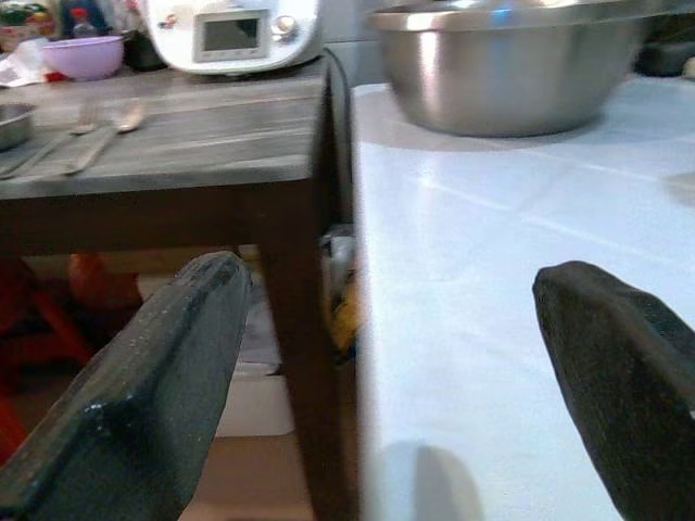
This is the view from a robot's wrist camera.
| the point at (629, 389) distance from lens | 0.068m |
| farther item, the point at (504, 193) vs the point at (620, 503) | The point at (504, 193) |
| measured depth of the point at (425, 181) | 0.334m |
| the point at (127, 342) depth value | 0.065m |
| distance from camera to the point at (662, 500) | 0.063m |
